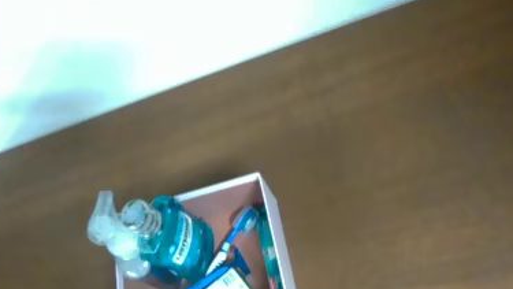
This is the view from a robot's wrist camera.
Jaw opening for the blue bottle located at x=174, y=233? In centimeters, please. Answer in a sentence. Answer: A gripper closing on the blue bottle located at x=174, y=233 needs an opening of about 6.9 centimeters.
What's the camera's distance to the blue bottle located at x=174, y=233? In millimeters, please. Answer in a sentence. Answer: The z-distance from the camera to the blue bottle located at x=174, y=233 is 488 millimeters.
